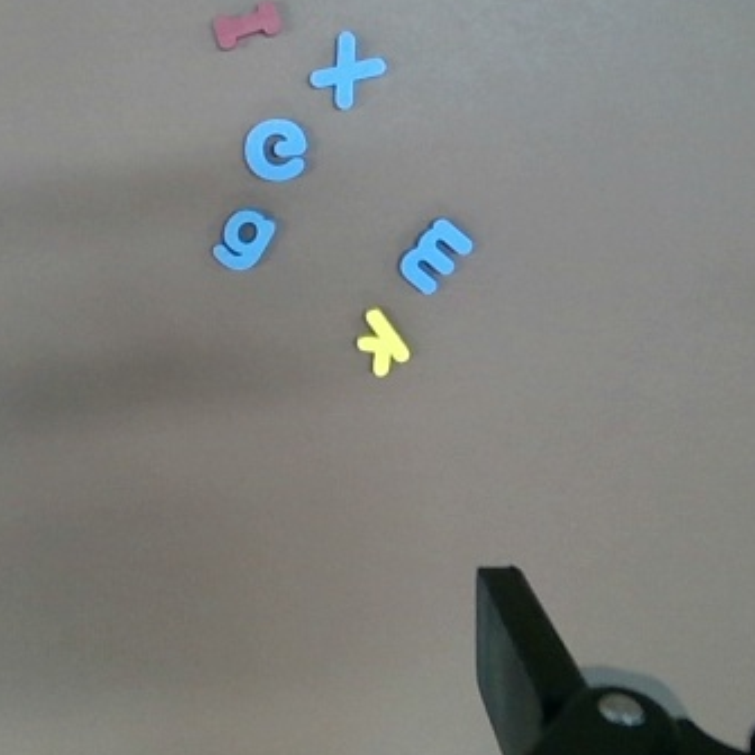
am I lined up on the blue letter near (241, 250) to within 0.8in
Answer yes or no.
No.
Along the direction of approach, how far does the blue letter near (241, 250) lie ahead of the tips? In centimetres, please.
30.7
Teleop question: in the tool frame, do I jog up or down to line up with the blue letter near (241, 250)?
up
